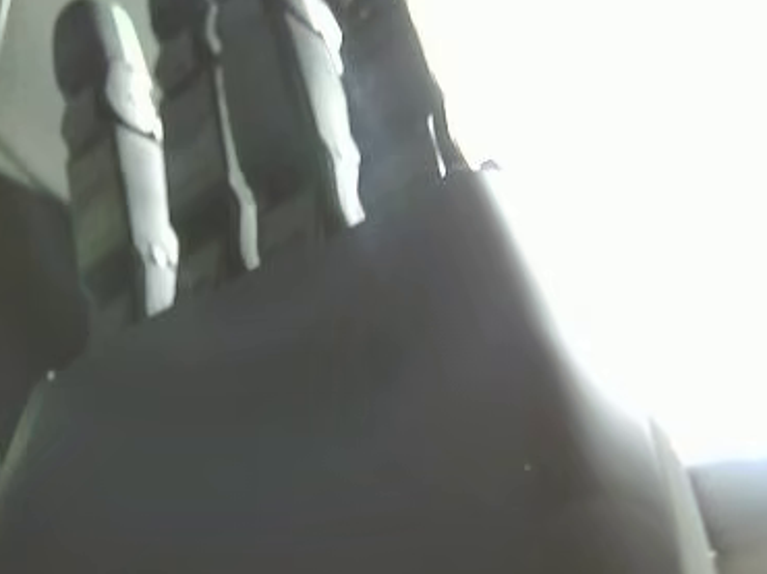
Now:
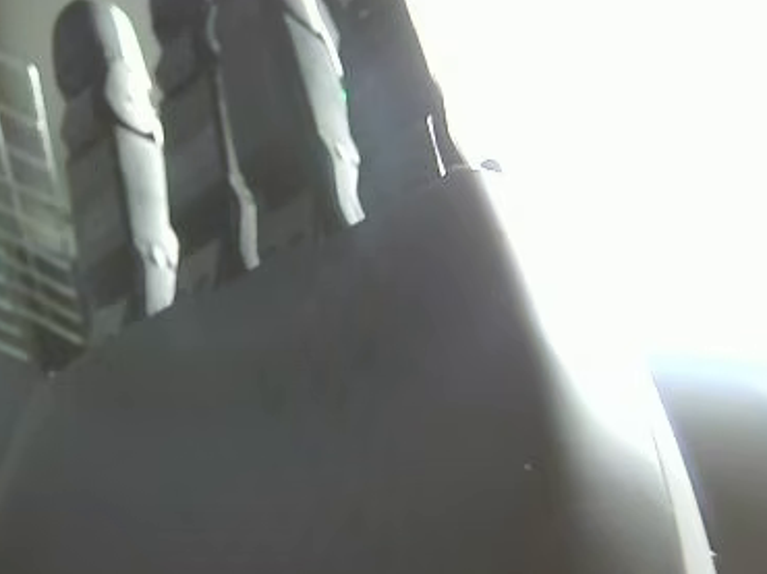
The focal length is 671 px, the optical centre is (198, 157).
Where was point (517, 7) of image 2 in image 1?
out of view
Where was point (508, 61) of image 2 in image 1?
[462, 47]
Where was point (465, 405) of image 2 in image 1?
on the gripper
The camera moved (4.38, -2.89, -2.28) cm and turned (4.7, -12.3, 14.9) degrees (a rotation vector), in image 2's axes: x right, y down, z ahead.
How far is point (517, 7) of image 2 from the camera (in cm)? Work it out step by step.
Match in image 1: out of view, so can't triangulate
Estimated depth ≈ 38.1 cm
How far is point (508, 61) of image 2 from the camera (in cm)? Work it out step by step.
Match in image 1: (462, 47)
Lens distortion: small
With the camera's turn undone = (462, 47) rotated by (-4.7, 12.3, -14.9) degrees = (604, 4)
Disparity in x = 604 - 508 = 96 px
Pixels from centre = 604 - 198 = 406 px
Depth = (focal length × move right - pixels from centre × move ahead) / disparity = (671 × 4.38 - 406 × (-2.28)) / 96 = (2938.98 - (-925.68)) / 96 = 3864.66 / 96 = 40.3 cm
